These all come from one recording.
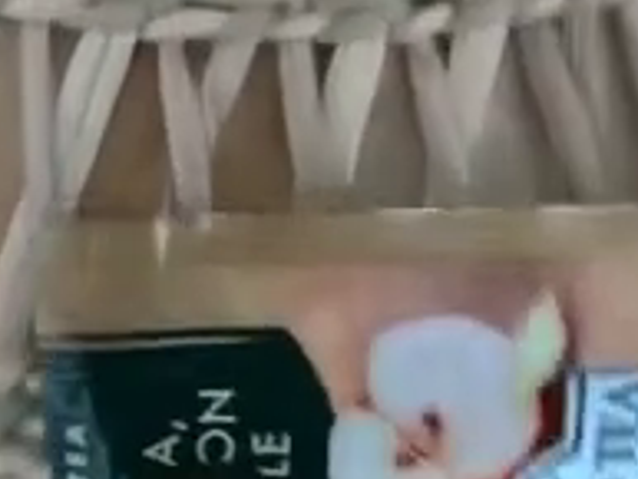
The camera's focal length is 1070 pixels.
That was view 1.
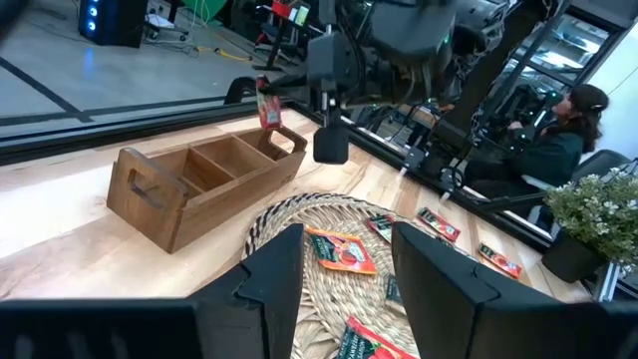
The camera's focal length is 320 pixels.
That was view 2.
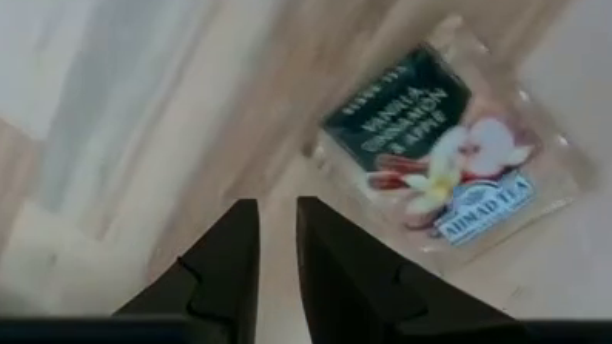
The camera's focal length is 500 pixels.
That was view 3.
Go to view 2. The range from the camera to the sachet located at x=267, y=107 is 40.6 cm.
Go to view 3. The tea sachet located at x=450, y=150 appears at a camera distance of 17.8 cm.
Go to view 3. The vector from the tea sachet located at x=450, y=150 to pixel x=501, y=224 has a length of 3.5 cm.
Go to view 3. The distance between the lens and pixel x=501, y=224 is 19.0 cm.
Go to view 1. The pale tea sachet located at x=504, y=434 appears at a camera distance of 11.3 cm.
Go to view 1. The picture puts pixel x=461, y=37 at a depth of 11.3 cm.
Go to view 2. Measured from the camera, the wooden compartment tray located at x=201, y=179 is 35.2 cm away.
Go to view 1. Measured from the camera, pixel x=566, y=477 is 11.6 cm away.
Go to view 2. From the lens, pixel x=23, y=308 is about 3.6 cm away.
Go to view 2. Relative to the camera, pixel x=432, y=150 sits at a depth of 71.7 cm.
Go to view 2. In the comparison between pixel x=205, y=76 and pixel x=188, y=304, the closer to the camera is pixel x=188, y=304.
